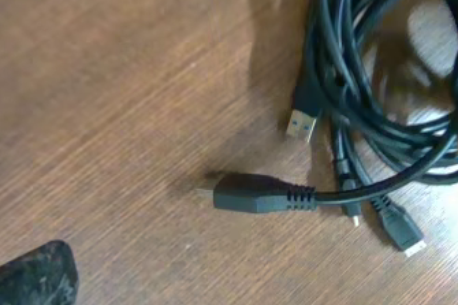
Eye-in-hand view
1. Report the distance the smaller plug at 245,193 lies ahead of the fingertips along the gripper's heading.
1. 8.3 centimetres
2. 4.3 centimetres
1.
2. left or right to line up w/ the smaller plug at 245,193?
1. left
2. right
1.
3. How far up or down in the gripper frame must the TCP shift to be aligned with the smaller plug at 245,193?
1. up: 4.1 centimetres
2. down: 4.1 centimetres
2.
